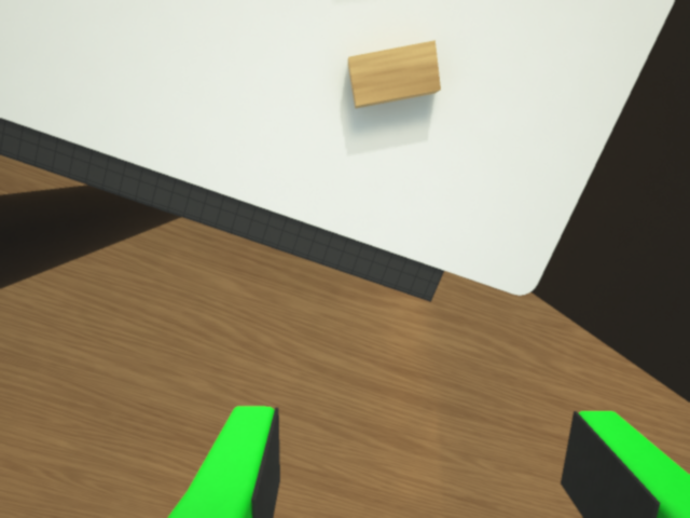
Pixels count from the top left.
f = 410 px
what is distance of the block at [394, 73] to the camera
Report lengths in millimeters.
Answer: 221 mm
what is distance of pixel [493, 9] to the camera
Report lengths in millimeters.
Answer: 227 mm
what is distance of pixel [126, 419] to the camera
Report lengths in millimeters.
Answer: 1287 mm
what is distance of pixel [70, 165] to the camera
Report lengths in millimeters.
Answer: 244 mm
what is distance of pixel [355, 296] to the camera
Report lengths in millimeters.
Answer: 1205 mm
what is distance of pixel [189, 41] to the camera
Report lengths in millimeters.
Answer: 227 mm
